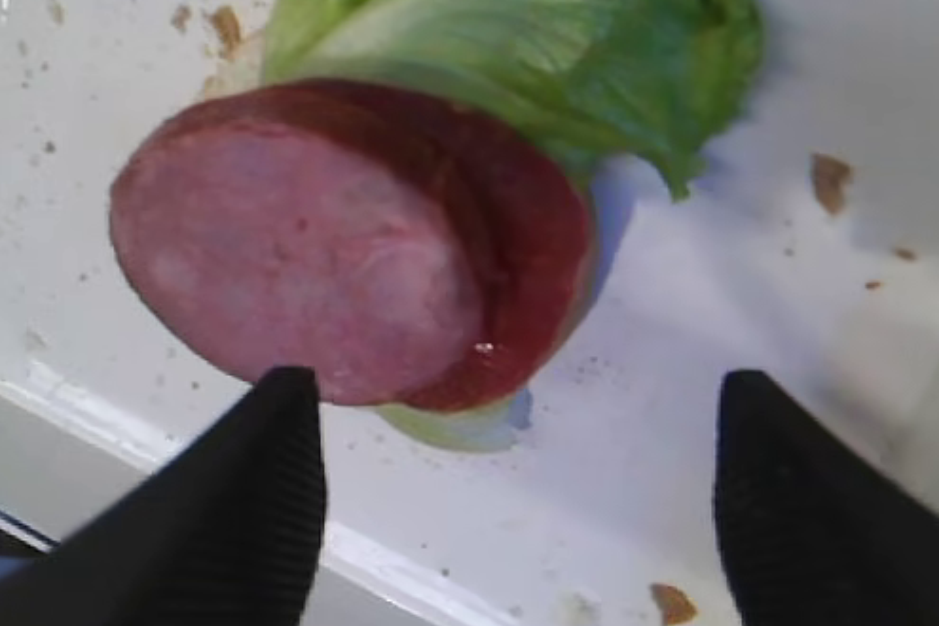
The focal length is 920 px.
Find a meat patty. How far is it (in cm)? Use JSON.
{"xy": [291, 228], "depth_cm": 14.6}
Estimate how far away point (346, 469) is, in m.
0.225
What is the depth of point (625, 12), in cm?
15.4
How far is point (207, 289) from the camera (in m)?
0.156
